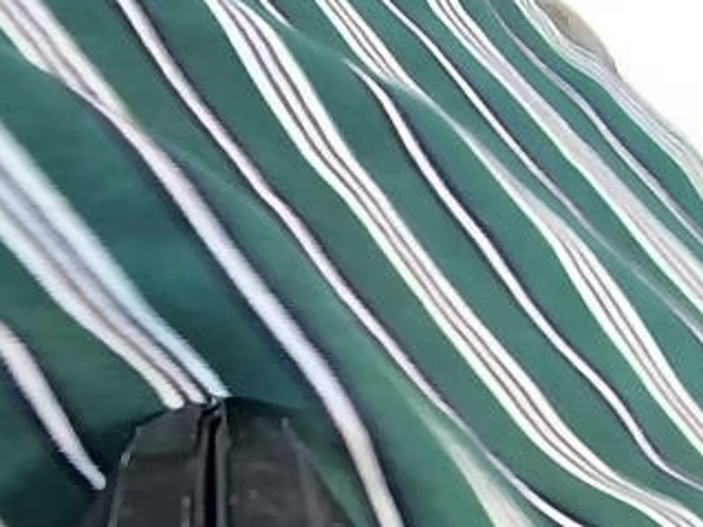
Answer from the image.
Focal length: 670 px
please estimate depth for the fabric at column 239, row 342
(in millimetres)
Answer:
The depth is 98mm.
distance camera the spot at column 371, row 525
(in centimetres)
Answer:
Depth: 9.2cm.
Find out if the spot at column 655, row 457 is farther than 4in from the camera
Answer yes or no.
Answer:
Yes
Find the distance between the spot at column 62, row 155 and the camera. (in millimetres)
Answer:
96mm or so.
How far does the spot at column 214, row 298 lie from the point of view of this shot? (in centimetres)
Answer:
Maybe 9.9cm.
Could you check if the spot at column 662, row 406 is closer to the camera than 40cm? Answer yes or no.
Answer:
Yes
